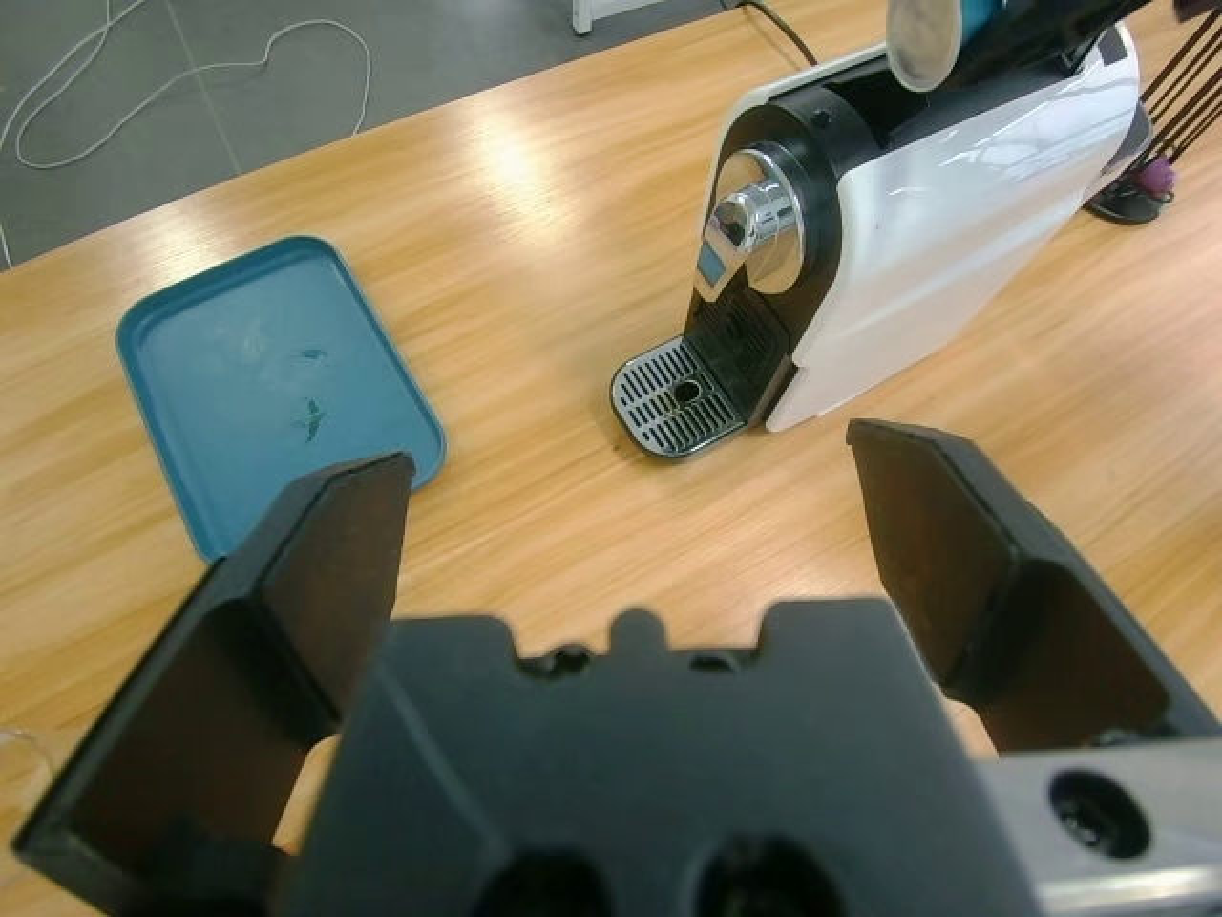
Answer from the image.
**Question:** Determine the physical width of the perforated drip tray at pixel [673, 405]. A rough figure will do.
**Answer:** 7 centimeters

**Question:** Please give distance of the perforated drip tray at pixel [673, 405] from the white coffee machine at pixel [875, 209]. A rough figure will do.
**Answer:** 19 centimeters

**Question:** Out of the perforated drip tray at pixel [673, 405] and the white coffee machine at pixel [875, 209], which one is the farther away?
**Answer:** the perforated drip tray

